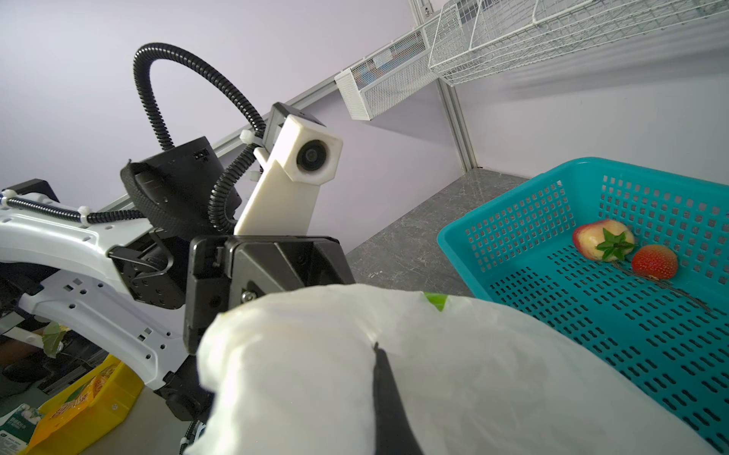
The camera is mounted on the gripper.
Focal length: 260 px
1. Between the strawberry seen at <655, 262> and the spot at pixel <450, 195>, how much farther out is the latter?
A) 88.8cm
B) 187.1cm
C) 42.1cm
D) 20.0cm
C)
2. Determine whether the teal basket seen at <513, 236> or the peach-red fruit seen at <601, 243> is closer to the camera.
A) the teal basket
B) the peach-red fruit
B)
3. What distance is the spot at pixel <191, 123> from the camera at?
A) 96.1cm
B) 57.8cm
B)
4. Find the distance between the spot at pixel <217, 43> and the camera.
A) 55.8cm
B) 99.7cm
A)
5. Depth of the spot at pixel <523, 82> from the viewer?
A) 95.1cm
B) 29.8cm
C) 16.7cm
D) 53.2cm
D)
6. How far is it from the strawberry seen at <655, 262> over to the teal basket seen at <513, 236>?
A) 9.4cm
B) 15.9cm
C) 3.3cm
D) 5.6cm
B)
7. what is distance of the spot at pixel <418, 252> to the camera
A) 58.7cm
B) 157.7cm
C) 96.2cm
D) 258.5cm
A)
